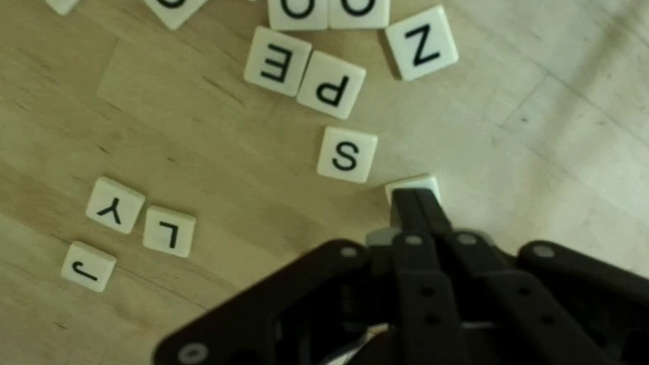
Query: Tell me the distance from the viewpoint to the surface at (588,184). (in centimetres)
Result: 16.8 cm
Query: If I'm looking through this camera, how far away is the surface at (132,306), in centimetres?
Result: 20.8 cm
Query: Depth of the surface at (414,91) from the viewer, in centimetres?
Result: 15.6 cm
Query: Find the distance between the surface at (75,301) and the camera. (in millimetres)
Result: 209 mm
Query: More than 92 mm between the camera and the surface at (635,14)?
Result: yes
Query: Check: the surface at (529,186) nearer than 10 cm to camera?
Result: no
